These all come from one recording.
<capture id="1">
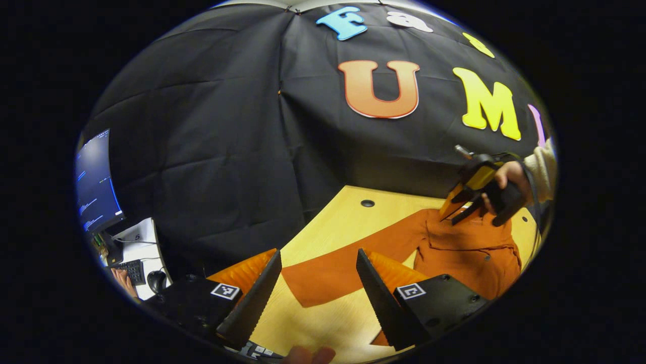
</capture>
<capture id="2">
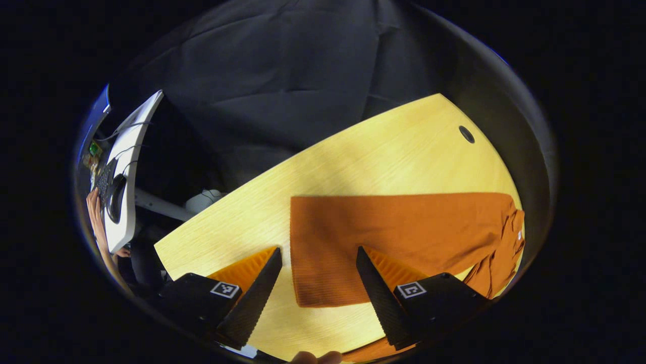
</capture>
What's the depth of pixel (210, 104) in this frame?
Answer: 0.403 metres, roughly.
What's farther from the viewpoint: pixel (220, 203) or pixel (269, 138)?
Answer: The farther one is pixel (269, 138).
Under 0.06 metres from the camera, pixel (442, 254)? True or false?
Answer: false
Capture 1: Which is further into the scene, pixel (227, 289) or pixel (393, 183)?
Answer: pixel (393, 183)
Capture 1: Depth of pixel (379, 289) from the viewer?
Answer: Maybe 0.076 metres.
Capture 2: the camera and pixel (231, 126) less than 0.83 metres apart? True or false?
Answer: true
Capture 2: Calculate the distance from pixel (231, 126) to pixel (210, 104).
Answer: Somewhere around 0.150 metres.
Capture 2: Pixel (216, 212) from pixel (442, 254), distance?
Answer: Straight line: 0.252 metres.
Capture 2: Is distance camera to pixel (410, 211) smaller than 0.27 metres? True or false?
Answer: true
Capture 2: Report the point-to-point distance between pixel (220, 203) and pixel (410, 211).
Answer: Around 0.198 metres.
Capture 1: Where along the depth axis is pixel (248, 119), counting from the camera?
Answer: Roughly 0.547 metres.
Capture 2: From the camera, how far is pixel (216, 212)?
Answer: Pixel (216, 212) sits about 0.137 metres away.
